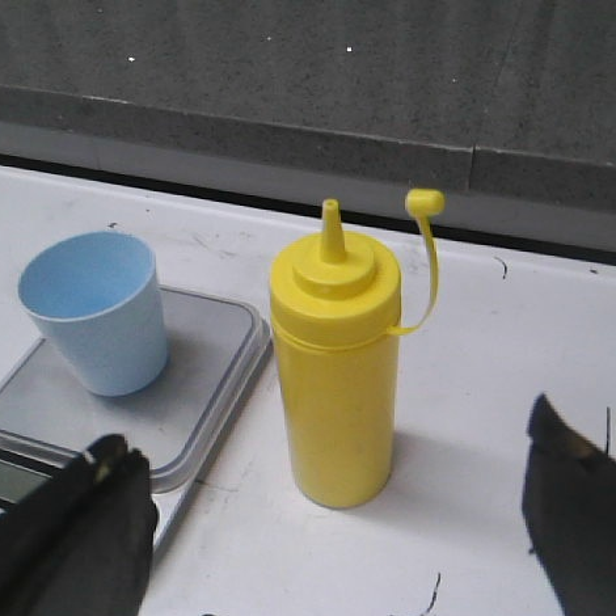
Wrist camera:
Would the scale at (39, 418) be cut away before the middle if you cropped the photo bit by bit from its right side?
no
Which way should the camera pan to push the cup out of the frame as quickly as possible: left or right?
right
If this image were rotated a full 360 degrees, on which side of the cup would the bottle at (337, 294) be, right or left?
right
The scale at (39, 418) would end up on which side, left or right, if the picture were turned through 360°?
left
